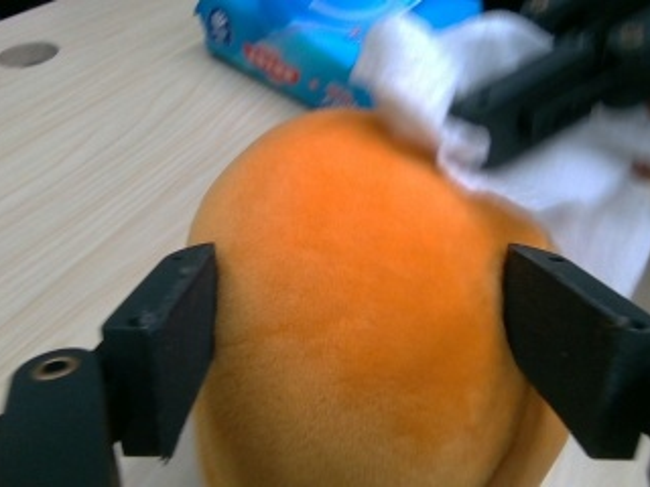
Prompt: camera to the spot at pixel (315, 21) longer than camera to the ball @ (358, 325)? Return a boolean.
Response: True

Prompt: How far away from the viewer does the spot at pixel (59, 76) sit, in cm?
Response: 35.1 cm.

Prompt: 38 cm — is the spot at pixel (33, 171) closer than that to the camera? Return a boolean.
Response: True

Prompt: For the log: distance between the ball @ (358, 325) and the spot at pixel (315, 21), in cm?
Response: 26.0 cm.

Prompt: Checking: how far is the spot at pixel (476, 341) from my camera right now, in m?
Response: 0.089 m.

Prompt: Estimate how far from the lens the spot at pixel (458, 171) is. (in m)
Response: 0.115 m.

